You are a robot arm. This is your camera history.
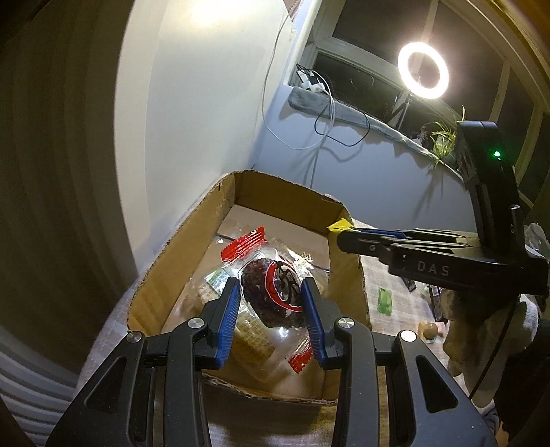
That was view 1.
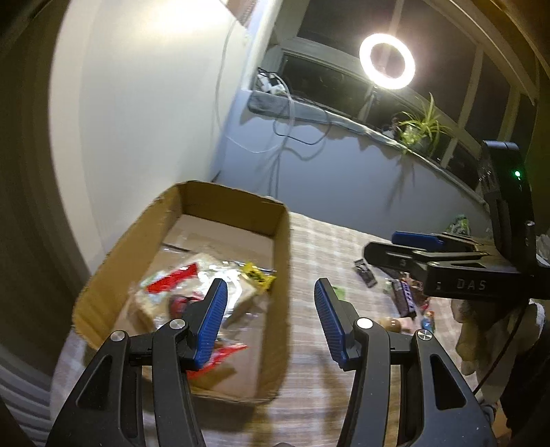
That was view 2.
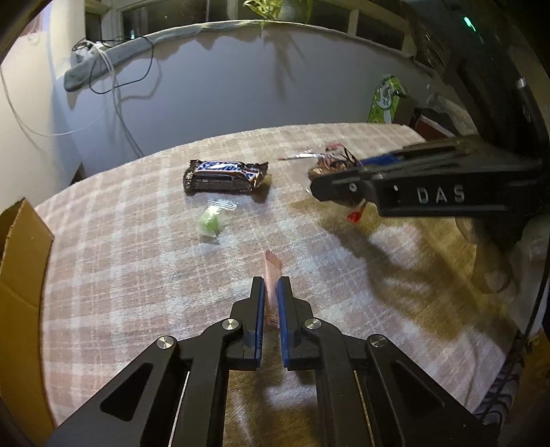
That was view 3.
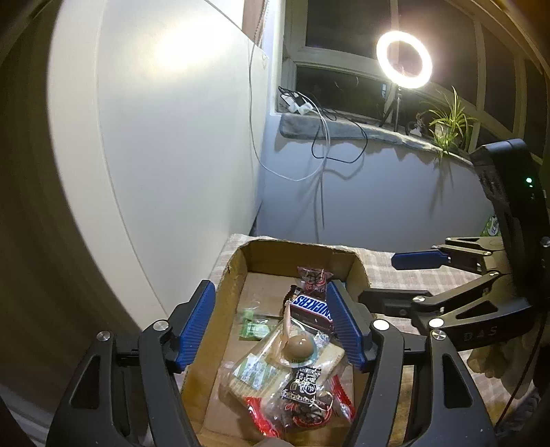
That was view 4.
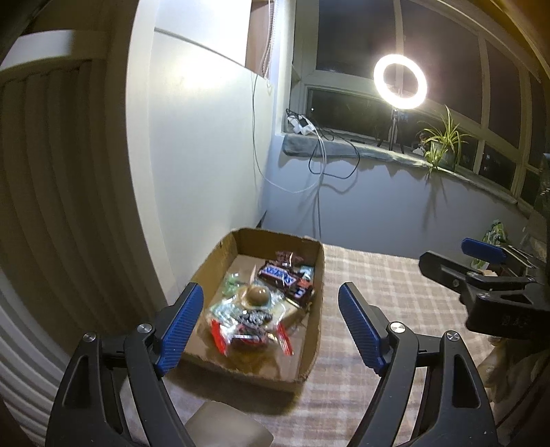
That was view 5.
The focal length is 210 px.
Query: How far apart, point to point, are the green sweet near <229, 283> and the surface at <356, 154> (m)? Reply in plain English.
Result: The vector from the green sweet near <229, 283> to the surface at <356, 154> has a length of 0.647 m.
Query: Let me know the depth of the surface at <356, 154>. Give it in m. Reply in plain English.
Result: The surface at <356, 154> sits 0.704 m from the camera.
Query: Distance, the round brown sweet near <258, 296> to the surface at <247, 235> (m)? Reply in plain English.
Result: The distance separating the round brown sweet near <258, 296> and the surface at <247, 235> is roughly 0.158 m.
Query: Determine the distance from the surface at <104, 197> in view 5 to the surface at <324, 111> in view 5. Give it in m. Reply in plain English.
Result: The segment joining the surface at <104, 197> in view 5 and the surface at <324, 111> in view 5 has a length of 1.489 m.
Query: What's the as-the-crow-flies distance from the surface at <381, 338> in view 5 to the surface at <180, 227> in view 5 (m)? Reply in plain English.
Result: The distance from the surface at <381, 338> in view 5 to the surface at <180, 227> in view 5 is 0.305 m.
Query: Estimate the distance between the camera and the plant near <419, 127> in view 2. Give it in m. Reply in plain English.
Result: The estimated depth of the plant near <419, 127> in view 2 from the camera is 0.618 m.
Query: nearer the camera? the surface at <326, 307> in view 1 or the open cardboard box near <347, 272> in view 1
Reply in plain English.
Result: For the surface at <326, 307> in view 1 versus the open cardboard box near <347, 272> in view 1, closer to the camera is the surface at <326, 307> in view 1.
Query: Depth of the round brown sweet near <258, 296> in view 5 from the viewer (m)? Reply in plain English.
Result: The camera is separated from the round brown sweet near <258, 296> in view 5 by 0.258 m.
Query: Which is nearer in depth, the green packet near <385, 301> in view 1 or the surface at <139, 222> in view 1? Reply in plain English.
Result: Comparing how far the green packet near <385, 301> in view 1 and the surface at <139, 222> in view 1 are from the camera, the nearer is the surface at <139, 222> in view 1.
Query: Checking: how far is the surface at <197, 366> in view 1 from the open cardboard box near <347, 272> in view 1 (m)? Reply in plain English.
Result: distance from the surface at <197, 366> in view 1 to the open cardboard box near <347, 272> in view 1 is roughly 0.192 m
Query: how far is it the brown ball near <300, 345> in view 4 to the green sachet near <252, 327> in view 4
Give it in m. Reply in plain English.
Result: Measured in 3D, the distance from the brown ball near <300, 345> in view 4 to the green sachet near <252, 327> in view 4 is 0.083 m.
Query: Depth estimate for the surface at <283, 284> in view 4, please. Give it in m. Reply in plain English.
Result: The surface at <283, 284> in view 4 has a depth from the camera of 0.301 m.
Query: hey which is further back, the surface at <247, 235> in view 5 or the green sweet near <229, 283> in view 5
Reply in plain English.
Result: Of the surface at <247, 235> in view 5 and the green sweet near <229, 283> in view 5, the more remote from the camera is the surface at <247, 235> in view 5.
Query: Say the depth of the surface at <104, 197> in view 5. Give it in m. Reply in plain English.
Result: The surface at <104, 197> in view 5 sits 0.202 m from the camera.
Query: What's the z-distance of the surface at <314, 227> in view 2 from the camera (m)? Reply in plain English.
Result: Relative to the camera, the surface at <314, 227> in view 2 sits at a depth of 0.390 m.
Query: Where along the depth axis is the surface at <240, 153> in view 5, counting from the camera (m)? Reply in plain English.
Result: The surface at <240, 153> in view 5 has a depth from the camera of 0.497 m.
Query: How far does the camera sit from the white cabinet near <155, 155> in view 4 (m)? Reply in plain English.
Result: Judging by eye, the white cabinet near <155, 155> in view 4 is 0.152 m from the camera.
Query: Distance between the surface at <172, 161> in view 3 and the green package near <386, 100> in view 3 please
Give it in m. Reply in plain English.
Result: The surface at <172, 161> in view 3 and the green package near <386, 100> in view 3 sit about 0.808 m from each other.
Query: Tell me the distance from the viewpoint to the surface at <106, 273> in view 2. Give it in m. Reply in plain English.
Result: The range from the camera to the surface at <106, 273> in view 2 is 0.147 m.
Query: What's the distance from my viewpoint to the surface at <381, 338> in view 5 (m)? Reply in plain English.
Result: The surface at <381, 338> in view 5 appears at a camera distance of 0.066 m.
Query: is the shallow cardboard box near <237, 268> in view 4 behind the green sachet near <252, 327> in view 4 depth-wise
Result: Yes
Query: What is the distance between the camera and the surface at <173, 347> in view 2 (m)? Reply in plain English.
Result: The range from the camera to the surface at <173, 347> in view 2 is 0.061 m.
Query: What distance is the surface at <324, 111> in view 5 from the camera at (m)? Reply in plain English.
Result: From the lens, the surface at <324, 111> in view 5 is about 1.316 m away.
